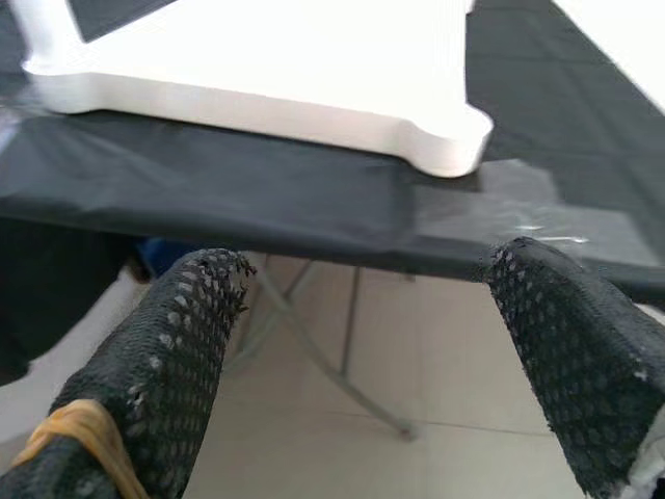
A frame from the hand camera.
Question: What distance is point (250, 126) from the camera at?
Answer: Around 330 millimetres

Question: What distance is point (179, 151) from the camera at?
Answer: Around 322 millimetres

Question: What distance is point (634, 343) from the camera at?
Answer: Around 61 millimetres

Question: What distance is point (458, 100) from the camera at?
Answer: Around 326 millimetres

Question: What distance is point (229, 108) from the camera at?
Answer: Around 325 millimetres

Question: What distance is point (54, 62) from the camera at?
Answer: Around 330 millimetres

